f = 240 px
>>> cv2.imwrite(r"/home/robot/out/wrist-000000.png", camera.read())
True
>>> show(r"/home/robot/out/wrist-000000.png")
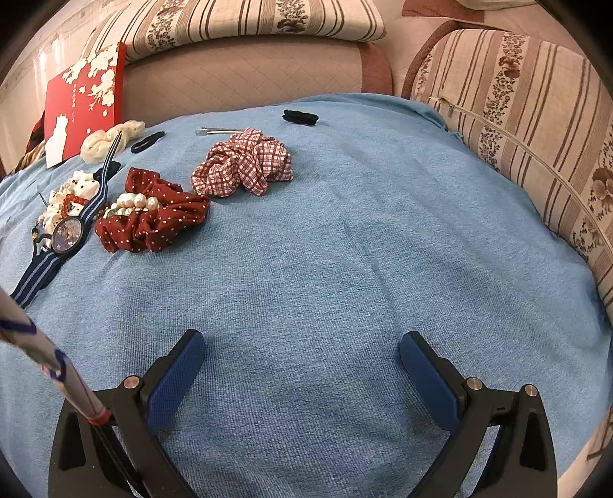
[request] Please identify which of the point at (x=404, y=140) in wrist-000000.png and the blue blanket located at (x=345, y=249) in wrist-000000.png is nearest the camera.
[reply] The blue blanket located at (x=345, y=249) in wrist-000000.png.
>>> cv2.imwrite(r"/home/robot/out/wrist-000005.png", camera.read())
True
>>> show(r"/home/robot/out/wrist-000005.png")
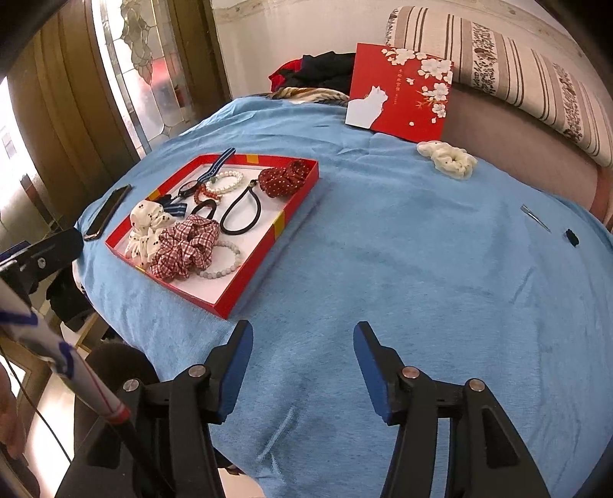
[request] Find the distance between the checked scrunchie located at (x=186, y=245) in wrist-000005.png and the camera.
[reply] 0.229 metres.
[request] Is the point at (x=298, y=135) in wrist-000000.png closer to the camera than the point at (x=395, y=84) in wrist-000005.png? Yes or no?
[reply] Yes.
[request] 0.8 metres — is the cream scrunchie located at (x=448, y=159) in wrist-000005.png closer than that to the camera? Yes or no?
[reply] Yes.
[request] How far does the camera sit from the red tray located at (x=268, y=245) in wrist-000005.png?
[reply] 0.263 metres.
